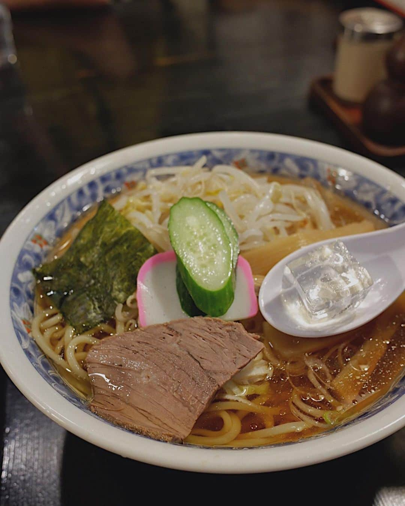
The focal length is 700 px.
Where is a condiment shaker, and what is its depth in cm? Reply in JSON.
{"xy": [362, 51], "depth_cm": 54.8}
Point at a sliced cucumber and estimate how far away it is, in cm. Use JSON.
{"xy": [203, 254], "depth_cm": 33.0}
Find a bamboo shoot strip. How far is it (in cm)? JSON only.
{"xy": [295, 243], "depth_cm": 35.8}
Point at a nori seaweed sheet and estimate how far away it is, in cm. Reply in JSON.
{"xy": [96, 269], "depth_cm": 36.0}
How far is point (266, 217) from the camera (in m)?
0.38
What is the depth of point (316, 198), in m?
0.40
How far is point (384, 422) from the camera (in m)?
0.28
